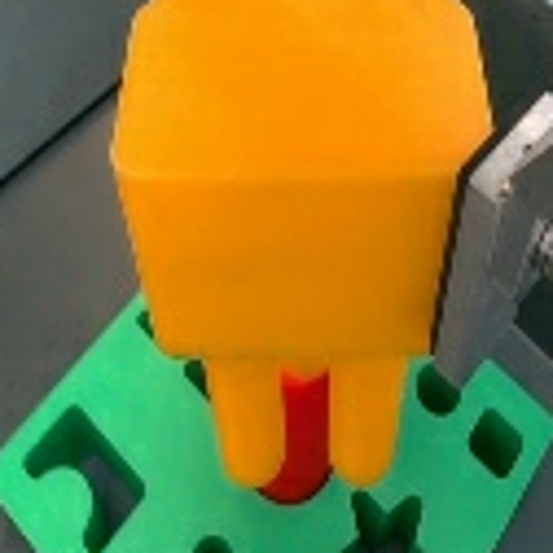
The spot at pixel 493,221 is at a depth of 11.0 cm.
The distance between the camera and the spot at pixel 414,186 comes out to 12.0 cm.
The spot at pixel 384,177 lies at roughly 11.9 cm from the camera.
In this photo, of the spot at pixel 366,384 and the spot at pixel 419,283, the one closer to the camera is the spot at pixel 419,283.
